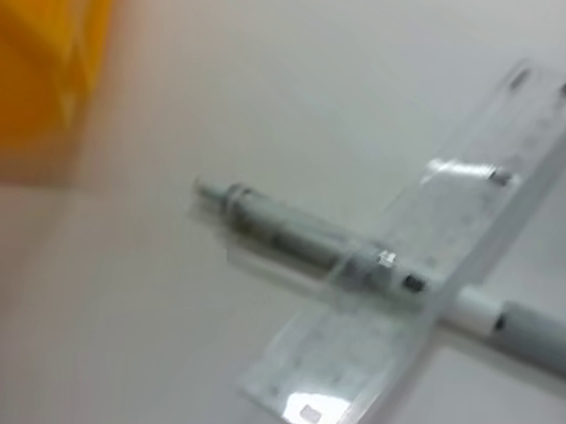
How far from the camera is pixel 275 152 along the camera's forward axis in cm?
30.7

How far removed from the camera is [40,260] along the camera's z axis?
0.281 metres

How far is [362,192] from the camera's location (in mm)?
298

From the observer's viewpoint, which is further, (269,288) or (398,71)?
(398,71)

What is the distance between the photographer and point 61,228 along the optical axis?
28.8cm

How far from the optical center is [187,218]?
29.1cm

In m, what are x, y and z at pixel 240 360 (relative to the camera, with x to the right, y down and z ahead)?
(-0.011, 0.041, 0.264)

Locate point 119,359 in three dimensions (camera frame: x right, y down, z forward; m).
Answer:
(-0.045, 0.040, 0.263)

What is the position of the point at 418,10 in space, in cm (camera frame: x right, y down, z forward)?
(4.6, -7.0, 34.5)

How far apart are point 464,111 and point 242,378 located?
0.118m

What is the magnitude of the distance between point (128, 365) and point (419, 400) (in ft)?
0.256

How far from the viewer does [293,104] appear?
0.319 m

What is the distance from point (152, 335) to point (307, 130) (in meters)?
0.087

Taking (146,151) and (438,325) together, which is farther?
(146,151)

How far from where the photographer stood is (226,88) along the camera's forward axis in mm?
322

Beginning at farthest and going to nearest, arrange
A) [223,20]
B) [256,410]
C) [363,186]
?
1. [223,20]
2. [363,186]
3. [256,410]

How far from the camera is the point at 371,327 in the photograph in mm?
258

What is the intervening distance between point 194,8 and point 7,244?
0.113 m

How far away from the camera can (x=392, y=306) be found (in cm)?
26.3

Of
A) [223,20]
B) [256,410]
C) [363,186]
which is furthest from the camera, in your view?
[223,20]

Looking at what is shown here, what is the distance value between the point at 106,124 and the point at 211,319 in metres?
0.081

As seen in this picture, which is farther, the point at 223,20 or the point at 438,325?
the point at 223,20

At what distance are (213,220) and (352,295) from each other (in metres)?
0.051
